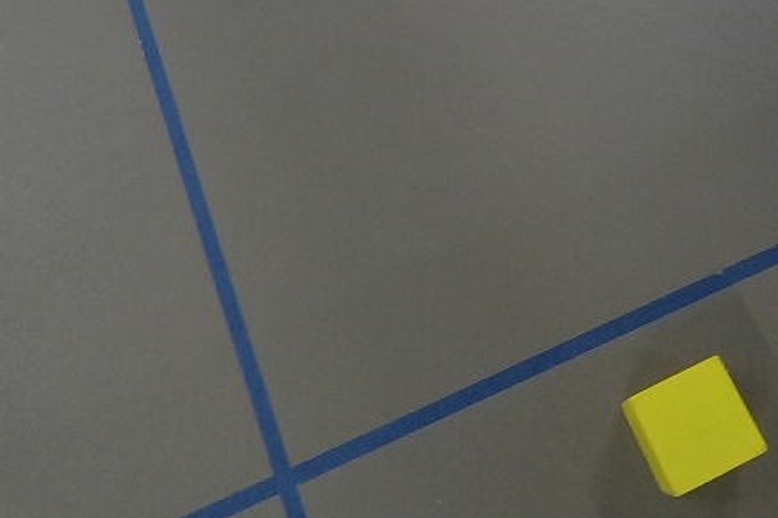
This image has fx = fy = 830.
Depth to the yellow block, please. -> ~40.6 centimetres
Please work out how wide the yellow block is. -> ~5.4 centimetres
